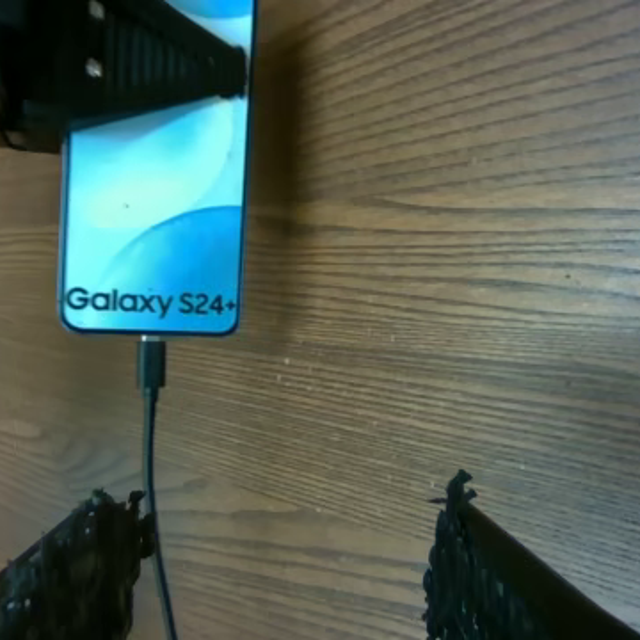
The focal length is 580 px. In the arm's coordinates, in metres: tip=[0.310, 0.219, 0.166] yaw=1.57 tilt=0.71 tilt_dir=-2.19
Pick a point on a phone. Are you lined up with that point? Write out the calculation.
Phone: at (157, 166)
Where the gripper would land if it went straight down: (538, 389)
Error right in the image: about -0.130 m
Error up in the image: about 0.091 m
Image right, in the arm's axes = (cos(yaw), sin(yaw)) = (cos(1.57), sin(1.57)) = (0.001, 1.000)
Image up, in the arm's axes = (-sin(yaw), cos(yaw)) = (-1.000, 0.001)
Move = error right * image right + error up * image up = -0.130 * (0.001, 1.000) + 0.091 * (-1.000, 0.001) = (-0.091, -0.130) m
New position = tip + move = (0.310, 0.219) + (-0.091, -0.130) = (0.219, 0.089) m
Distance to move = sqrt((-0.091)^2 + (-0.130)^2) = 0.159 m
Lined up (within 0.02 m)? 0.159 >= 0.02, so no
